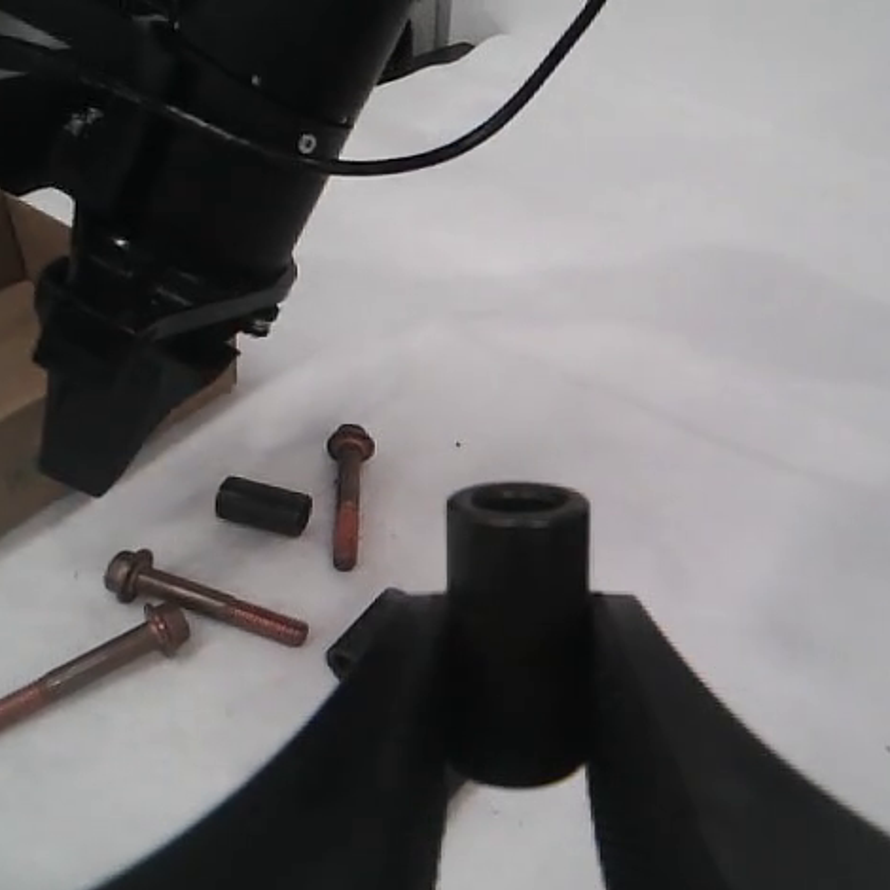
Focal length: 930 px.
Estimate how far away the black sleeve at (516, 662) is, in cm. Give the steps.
Actual span ≈ 3.7 cm
Endpoints: (516, 481), (516, 786)
Span in pixels = 786 − 481 = 305 px
Distance from the camera = focal length × actual span / span in pixels = 930 × 3.7 / 305 = 11.3 cm
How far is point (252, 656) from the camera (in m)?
0.327
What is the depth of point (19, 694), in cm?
29.6
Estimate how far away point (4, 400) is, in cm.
41.4
